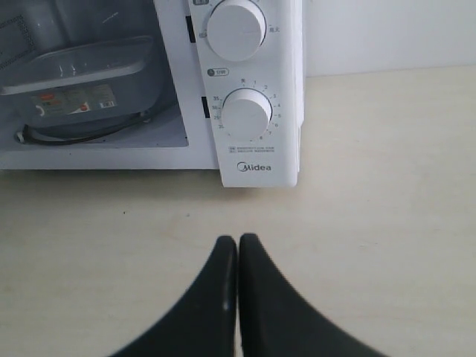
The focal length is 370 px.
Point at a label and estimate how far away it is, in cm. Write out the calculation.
Location: (55, 103)
Edge pixels: (36, 106), (114, 96)
Apparent span = sqrt((114 - 36)^2 + (106 - 96)^2) = 79 px
True span: about 10.7 cm
Distance from the camera = focal length * true span / apparent span = 370 * 10.7 / 79 = 50.1 cm
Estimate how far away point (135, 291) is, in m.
0.322
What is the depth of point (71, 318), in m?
0.310
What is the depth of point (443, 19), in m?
0.570
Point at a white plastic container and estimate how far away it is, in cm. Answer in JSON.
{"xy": [111, 78], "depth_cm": 44.9}
